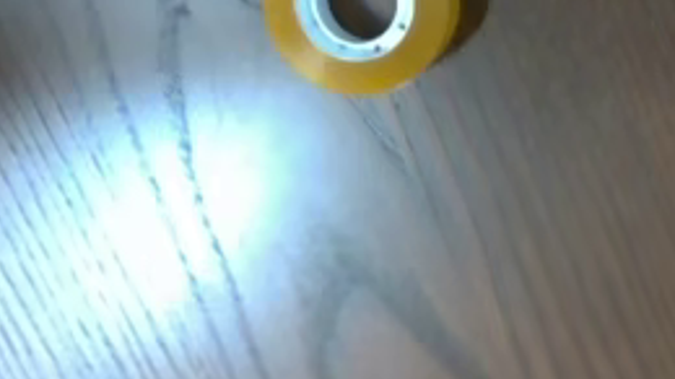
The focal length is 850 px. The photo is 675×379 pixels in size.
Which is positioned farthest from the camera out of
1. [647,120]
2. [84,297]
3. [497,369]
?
[84,297]

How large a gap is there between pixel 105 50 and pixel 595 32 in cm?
16.0

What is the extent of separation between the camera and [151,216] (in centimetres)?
30.5

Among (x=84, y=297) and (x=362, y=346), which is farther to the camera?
(x=84, y=297)

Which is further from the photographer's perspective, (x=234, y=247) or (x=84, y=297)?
(x=84, y=297)

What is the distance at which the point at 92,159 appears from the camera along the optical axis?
0.306 m

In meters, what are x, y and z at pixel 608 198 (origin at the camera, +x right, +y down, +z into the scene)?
(0.085, 0.003, 0.254)

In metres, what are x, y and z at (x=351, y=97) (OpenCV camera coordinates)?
(0.005, -0.029, 0.271)

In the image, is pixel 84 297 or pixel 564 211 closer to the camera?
pixel 564 211

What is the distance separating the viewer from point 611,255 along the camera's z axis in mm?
259

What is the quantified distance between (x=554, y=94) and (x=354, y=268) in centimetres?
8.9

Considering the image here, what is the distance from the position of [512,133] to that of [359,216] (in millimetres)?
58

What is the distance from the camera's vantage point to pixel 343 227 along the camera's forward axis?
0.932 ft

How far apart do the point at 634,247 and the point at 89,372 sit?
0.661ft

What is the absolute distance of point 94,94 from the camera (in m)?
0.298

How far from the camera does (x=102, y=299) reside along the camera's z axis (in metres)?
0.320

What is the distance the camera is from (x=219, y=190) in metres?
0.294

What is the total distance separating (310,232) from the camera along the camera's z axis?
0.288 metres

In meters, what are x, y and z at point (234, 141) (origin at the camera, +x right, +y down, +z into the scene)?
(-0.032, -0.016, 0.287)

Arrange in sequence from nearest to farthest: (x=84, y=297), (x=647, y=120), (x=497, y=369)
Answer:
(x=647, y=120) < (x=497, y=369) < (x=84, y=297)

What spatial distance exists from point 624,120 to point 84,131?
0.589 ft

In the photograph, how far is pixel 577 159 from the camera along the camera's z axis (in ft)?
0.832

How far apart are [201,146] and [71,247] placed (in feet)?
0.210
